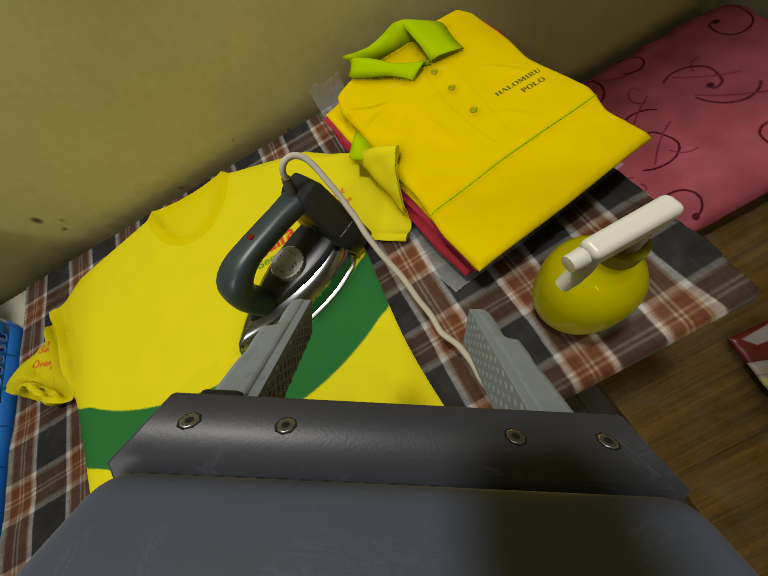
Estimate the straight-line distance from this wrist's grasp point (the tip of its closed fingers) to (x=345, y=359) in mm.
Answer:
231

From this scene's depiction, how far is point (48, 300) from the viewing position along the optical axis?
562 mm

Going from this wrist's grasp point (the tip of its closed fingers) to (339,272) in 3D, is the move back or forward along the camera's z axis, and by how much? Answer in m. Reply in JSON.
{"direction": "forward", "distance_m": 0.237}

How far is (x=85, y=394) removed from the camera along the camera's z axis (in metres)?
0.456

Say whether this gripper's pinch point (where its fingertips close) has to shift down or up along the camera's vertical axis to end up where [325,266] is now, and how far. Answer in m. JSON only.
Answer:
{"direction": "up", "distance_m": 0.045}

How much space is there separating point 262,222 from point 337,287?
0.129 metres

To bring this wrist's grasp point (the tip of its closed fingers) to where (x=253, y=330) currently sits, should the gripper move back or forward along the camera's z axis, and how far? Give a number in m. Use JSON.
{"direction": "forward", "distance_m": 0.216}

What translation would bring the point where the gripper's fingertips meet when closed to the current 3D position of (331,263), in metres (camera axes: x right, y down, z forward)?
(-0.070, -0.049, 0.227)

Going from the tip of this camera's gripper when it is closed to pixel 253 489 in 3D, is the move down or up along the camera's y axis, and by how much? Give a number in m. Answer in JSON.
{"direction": "down", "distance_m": 0.017}

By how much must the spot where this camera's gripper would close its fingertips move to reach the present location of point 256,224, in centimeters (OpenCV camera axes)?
(-14.0, -8.6, 16.3)

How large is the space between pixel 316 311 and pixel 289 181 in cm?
16.7

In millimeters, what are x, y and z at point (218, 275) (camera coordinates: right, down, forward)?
(-174, -13, 320)

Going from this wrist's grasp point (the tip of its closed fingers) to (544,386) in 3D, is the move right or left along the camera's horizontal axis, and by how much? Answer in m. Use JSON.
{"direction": "right", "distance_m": 0.052}

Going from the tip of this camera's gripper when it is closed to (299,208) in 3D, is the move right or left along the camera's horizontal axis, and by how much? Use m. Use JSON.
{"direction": "left", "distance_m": 0.096}

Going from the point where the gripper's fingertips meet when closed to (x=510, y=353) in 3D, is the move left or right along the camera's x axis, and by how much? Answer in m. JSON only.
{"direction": "right", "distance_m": 0.047}

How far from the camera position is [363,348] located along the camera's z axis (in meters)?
0.376

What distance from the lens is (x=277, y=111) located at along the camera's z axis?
1.808ft

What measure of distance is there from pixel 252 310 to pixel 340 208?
0.157 m

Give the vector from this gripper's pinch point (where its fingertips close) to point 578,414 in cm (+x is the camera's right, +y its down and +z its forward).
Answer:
(4.5, 1.4, -8.8)

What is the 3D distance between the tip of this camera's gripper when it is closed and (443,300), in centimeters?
22.6
